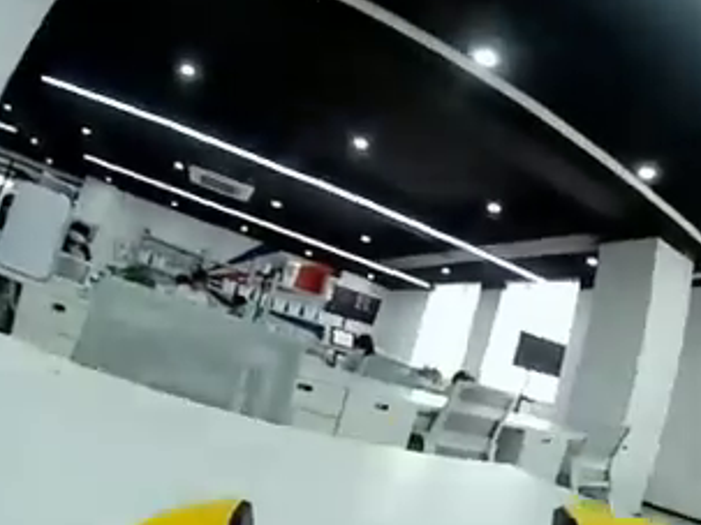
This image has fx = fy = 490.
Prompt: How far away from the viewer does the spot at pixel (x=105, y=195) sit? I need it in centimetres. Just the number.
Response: 481.4

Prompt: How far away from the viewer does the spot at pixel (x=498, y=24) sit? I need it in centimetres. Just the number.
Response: 255.8

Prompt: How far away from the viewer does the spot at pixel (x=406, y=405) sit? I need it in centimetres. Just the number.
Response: 233.9

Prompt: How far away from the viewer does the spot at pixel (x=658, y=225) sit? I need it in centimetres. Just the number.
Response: 391.5

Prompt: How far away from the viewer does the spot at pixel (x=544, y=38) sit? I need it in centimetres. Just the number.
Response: 252.9

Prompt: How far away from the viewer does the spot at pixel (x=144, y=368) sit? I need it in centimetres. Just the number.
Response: 85.0

